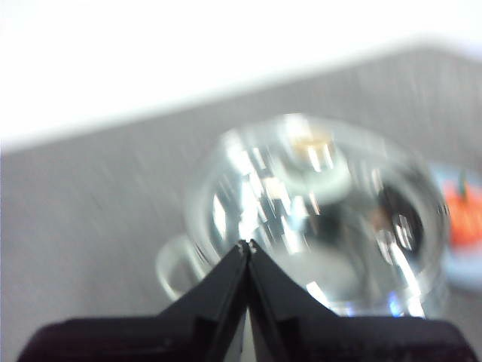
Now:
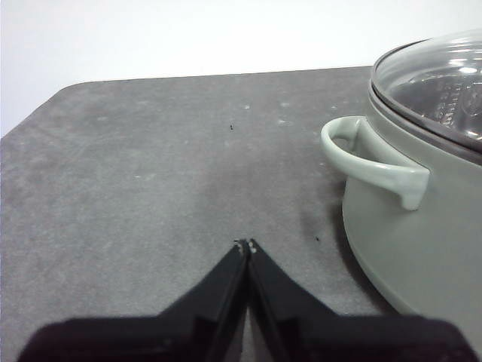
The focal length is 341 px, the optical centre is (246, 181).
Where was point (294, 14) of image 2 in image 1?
[126, 60]
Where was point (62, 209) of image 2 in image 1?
out of view
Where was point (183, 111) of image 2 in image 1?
[37, 185]
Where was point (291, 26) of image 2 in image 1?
[127, 71]
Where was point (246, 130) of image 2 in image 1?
[106, 196]
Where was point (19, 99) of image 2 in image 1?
out of view
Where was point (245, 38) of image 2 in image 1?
[83, 89]
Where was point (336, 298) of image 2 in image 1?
hidden
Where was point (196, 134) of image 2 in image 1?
[58, 214]
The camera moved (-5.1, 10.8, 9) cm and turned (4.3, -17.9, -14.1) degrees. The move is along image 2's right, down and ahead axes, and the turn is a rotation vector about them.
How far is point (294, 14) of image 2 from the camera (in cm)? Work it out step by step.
Match in image 1: (126, 60)
Lens distortion: small
With the camera's turn undone = (126, 60) rotated by (-4.3, 17.9, 14.1) degrees = (265, 82)
Disparity in y = 82 - 14 = 68 px
Pixels from centre = 82 - 181 = -99 px
Depth = (focal length * move down - pixels from centre * move ahead) / disparity = (341 * 10.8 - (-99) * 9) / 68 = (3682.8 - (-891)) / 68 = 4573.8 / 68 = 67.3 cm
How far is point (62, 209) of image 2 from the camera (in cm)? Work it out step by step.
Match in image 1: out of view, so can't triangulate
Depth by eye: about 35.6 cm
